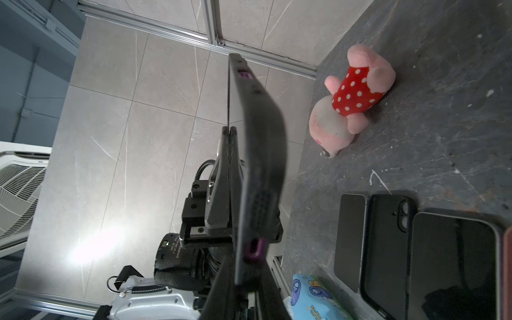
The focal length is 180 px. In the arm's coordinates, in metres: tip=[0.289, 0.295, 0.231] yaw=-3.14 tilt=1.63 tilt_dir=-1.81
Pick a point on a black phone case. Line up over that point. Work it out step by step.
Black phone case: at (388, 215)
Where the gripper would land: right of the image
Error right in the image: about -0.004 m
Error up in the image: about 0.160 m
Image right, in the arm's axes = (cos(yaw), sin(yaw)) = (cos(-3.14), sin(-3.14)) = (-1.000, -0.002)
Image up, in the arm's axes = (-sin(yaw), cos(yaw)) = (0.002, -1.000)
Move = error right * image right + error up * image up = -0.004 * (-1.000, -0.002) + 0.160 * (0.002, -1.000) = (0.004, -0.160) m
Target = tip + move = (0.289, 0.295) + (0.004, -0.160) = (0.293, 0.135) m
Length of the move = sqrt(0.004^2 + (-0.160)^2) = 0.160 m
Lined up before the move (within 0.02 m)? 0.160 >= 0.02, so no
